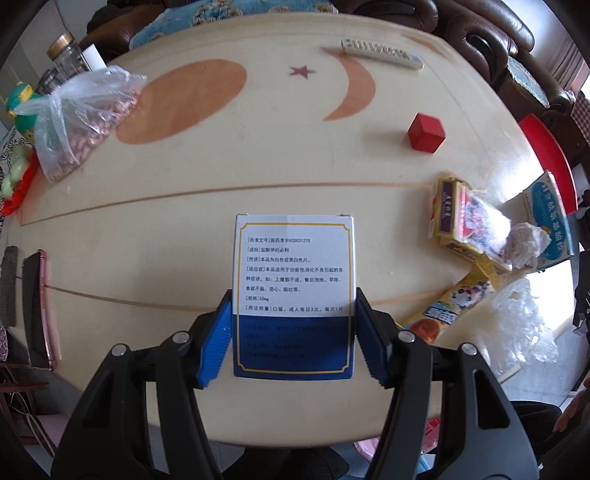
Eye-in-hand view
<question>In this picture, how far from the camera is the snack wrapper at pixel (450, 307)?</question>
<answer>~13.0 cm.</answer>
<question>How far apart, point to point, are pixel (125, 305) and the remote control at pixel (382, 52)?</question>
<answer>~47.0 cm.</answer>
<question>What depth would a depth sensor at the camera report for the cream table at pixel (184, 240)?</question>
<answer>~17.3 cm.</answer>
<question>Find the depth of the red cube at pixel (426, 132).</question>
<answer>~17.7 cm.</answer>
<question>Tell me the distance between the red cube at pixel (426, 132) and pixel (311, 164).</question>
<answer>~12.0 cm.</answer>
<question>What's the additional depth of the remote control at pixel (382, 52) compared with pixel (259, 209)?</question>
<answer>~7.1 cm.</answer>
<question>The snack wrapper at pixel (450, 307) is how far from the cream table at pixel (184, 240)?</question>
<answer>~21.3 cm.</answer>
